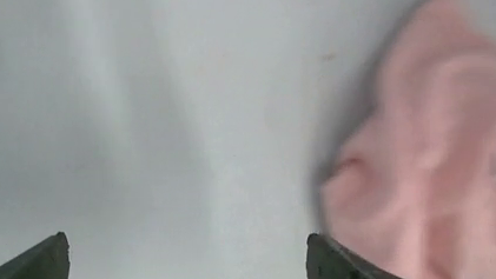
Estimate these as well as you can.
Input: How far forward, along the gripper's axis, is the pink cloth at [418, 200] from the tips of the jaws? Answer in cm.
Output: 7.9 cm in the pointing direction.
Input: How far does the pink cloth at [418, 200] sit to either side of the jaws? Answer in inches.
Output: Approximately 5.2 in right.
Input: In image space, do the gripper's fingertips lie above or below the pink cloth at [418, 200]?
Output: The gripper's fingertips appear below the pink cloth at [418, 200] in the shot.
